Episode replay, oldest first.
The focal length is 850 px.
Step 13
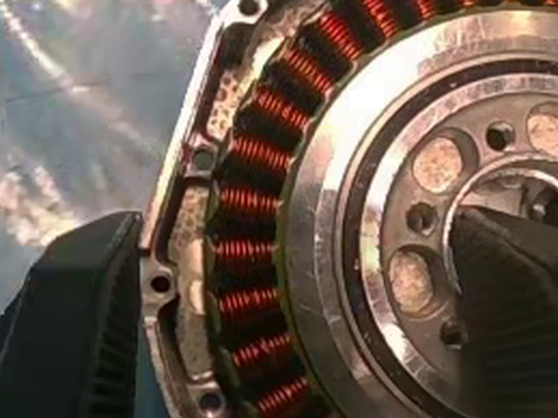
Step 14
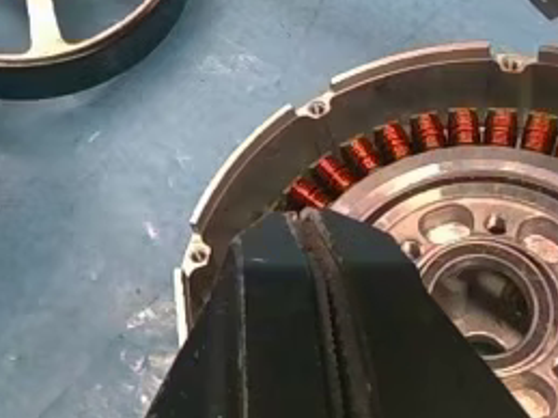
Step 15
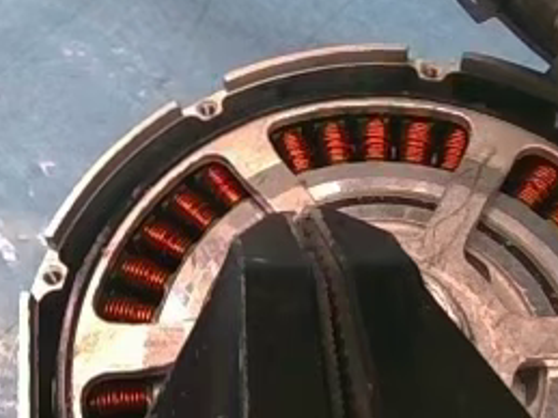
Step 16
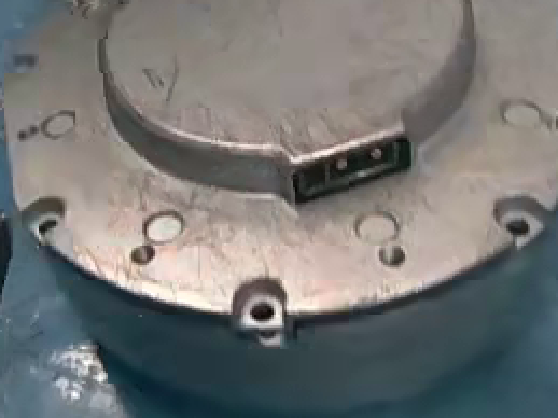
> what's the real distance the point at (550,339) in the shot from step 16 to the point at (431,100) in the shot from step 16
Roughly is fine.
I'd say 5 centimetres.
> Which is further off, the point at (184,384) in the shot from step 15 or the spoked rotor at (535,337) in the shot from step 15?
The spoked rotor at (535,337) in the shot from step 15, by depth.
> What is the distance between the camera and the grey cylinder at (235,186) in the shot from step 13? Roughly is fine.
The camera is 11 centimetres from the grey cylinder at (235,186) in the shot from step 13.
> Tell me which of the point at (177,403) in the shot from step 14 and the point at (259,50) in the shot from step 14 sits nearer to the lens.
The point at (177,403) in the shot from step 14 is the nearer one.
